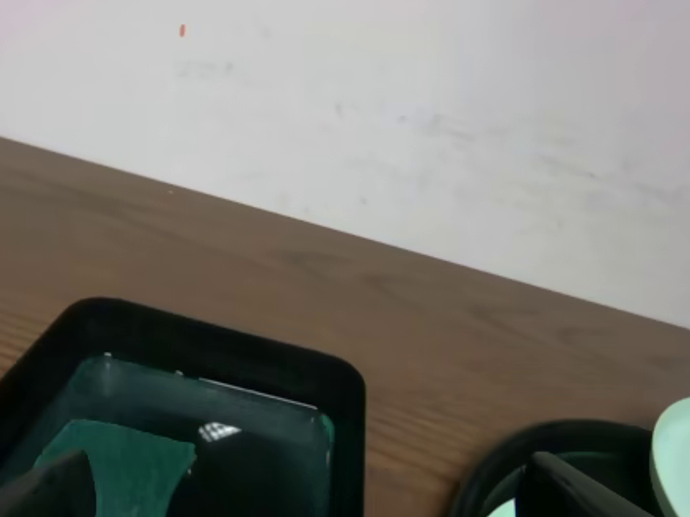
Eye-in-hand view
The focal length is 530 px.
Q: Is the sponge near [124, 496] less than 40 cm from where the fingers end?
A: yes
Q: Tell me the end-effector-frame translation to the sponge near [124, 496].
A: left by 8.2 cm, down by 11.4 cm and forward by 10.1 cm
